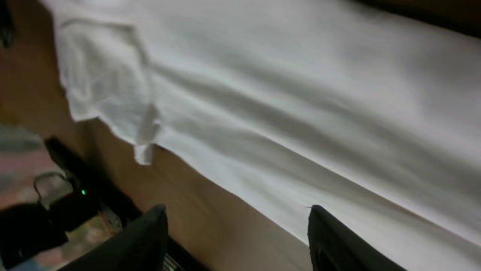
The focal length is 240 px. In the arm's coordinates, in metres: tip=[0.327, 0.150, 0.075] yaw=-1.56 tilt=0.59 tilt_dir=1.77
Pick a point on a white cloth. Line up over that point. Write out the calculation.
White cloth: pixel (308, 96)
Where the gripper would land: (306, 139)
Gap right in the picture ≈ -0.004 m
Gap up in the picture ≈ 0.027 m
Picture right, in the arm's axes = (cos(yaw), sin(yaw)) = (cos(-1.56), sin(-1.56)) = (0.011, -1.000)
Picture up, in the arm's axes = (-sin(yaw), cos(yaw)) = (1.000, 0.011)
Move = gap right * picture right + gap up * picture up = -0.004 * (0.011, -1.000) + 0.027 * (1.000, 0.011) = (0.027, 0.004) m
Goal = tip + move = (0.327, 0.150) + (0.027, 0.004) = (0.354, 0.154) m
Distance to move = sqrt(0.027^2 + 0.004^2) = 0.027 m
Lined up before moving (within 0.02 m)? 0.027 >= 0.02, so no
